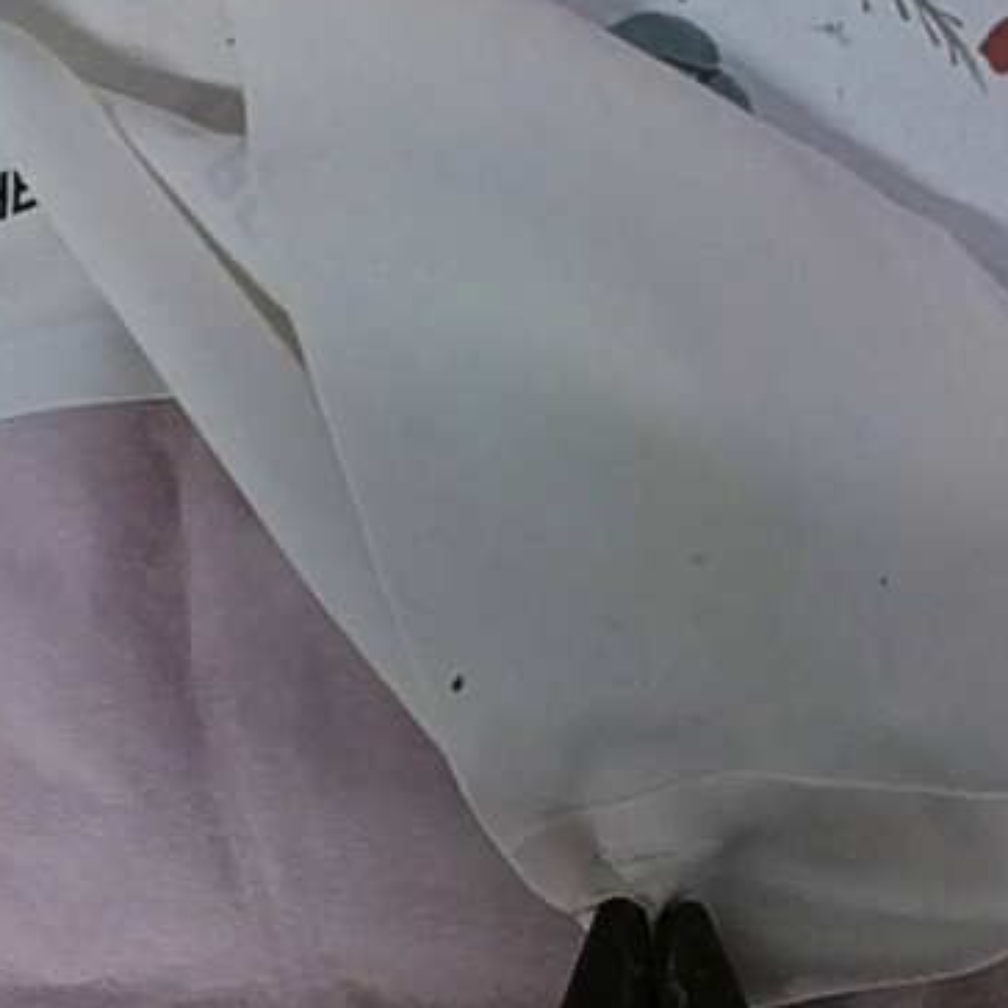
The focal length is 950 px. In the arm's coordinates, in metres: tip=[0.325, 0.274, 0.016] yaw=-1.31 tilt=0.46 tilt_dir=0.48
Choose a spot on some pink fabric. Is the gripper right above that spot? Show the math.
Pink fabric: pixel (663, 461)
Spot straight below the gripper: (655, 919)
Error right in the image: about 0.002 m
Error up in the image: about 0.051 m
Image right, in the arm's axes = (cos(yaw), sin(yaw)) = (cos(-1.31), sin(-1.31)) = (0.258, -0.966)
Image up, in the arm's axes = (-sin(yaw), cos(yaw)) = (0.966, 0.258)
Move = error right * image right + error up * image up = 0.002 * (0.258, -0.966) + 0.051 * (0.966, 0.258) = (0.050, 0.011) m
Target = tip + move = (0.325, 0.274) + (0.050, 0.011) = (0.375, 0.285) m
Length of the move = sqrt(0.050^2 + 0.011^2) = 0.051 m
Lined up (within 0.02 m)? 0.051 >= 0.02, so no
